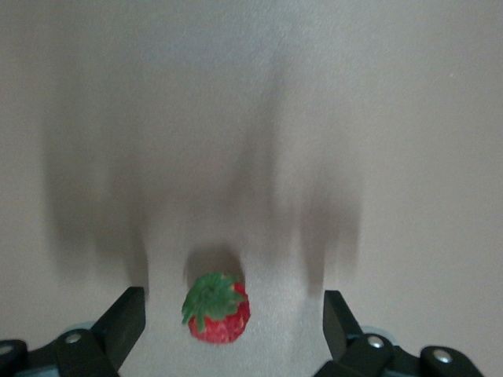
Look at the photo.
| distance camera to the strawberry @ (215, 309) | 0.134 metres |
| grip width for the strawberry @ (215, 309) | 0.030 metres |
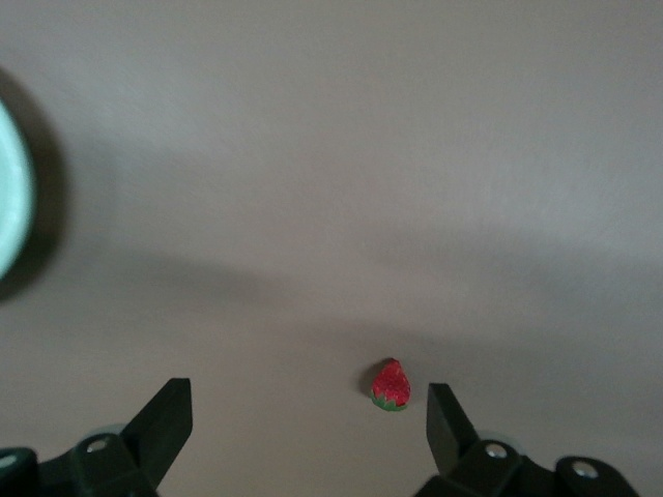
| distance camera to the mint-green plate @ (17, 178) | 0.269 metres |
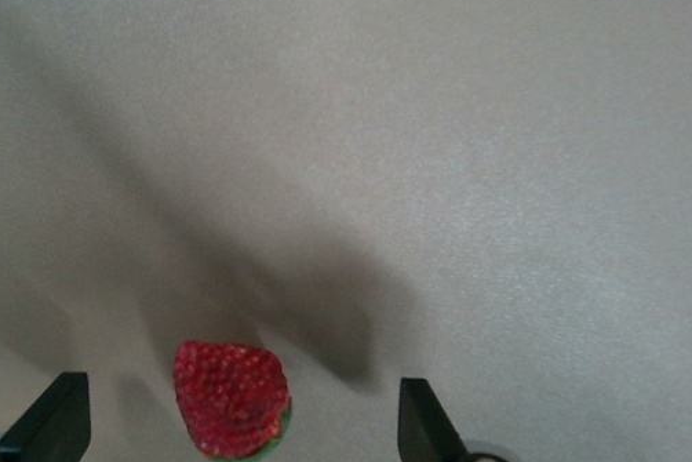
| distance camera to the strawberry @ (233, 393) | 0.142 metres |
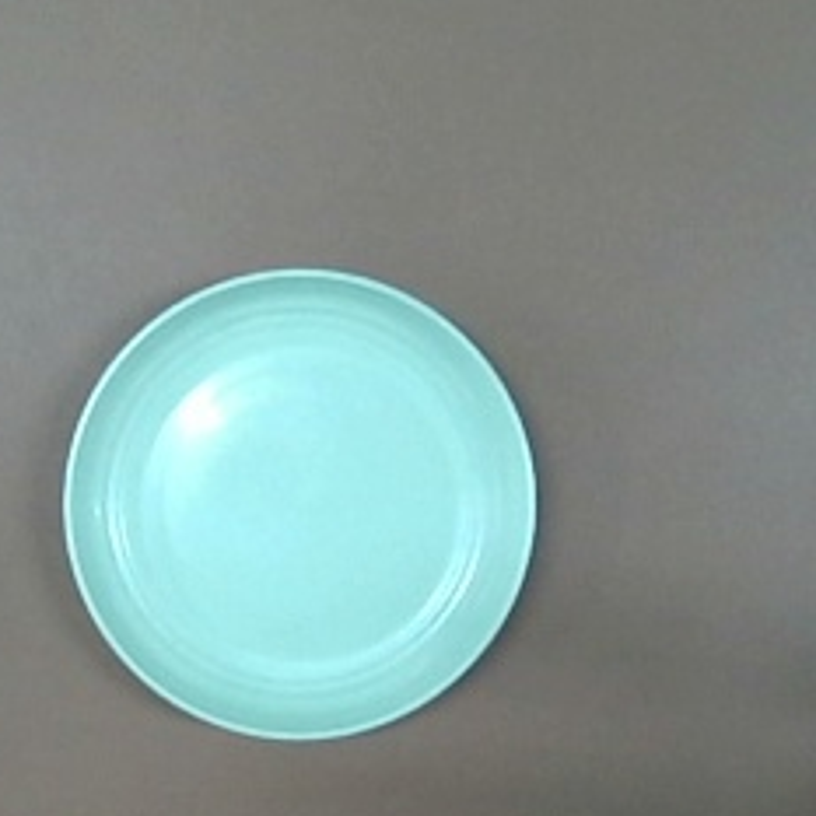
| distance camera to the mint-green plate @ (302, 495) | 0.592 metres |
